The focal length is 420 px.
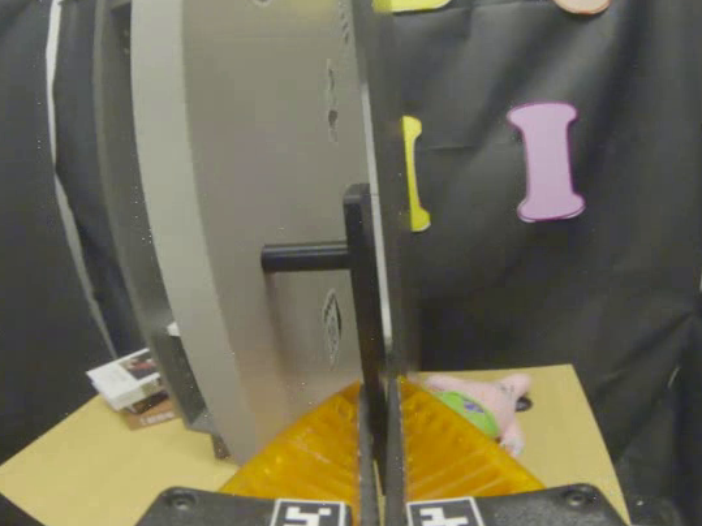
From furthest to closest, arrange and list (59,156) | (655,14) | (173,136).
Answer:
(59,156), (655,14), (173,136)

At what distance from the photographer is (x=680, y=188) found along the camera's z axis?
77.0cm

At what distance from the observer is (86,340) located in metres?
1.137

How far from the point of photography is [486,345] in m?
1.060

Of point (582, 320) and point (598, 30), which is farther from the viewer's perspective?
point (582, 320)

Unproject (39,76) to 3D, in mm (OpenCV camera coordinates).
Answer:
(-1026, -643, 928)

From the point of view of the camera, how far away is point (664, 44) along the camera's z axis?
0.652m

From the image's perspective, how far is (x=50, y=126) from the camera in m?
1.001

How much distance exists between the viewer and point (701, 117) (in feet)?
2.239

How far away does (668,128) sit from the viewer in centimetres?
73.2

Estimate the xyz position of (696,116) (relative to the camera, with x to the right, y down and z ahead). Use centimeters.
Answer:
(83.4, -37.8, 68.8)

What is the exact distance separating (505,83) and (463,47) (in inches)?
5.50

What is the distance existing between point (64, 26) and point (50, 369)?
4.260 ft

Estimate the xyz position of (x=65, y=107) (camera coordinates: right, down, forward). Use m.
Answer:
(-0.919, -0.528, 1.007)

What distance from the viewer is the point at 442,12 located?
0.792 m

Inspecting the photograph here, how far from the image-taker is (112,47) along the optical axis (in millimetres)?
448

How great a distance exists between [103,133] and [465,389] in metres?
0.747

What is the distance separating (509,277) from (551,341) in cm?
25.3

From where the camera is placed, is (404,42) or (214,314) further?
(404,42)

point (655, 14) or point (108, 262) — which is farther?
point (108, 262)

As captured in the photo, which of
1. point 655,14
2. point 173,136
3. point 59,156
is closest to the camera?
point 173,136

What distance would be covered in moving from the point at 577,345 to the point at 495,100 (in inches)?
30.01

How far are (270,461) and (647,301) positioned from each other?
1.134 metres
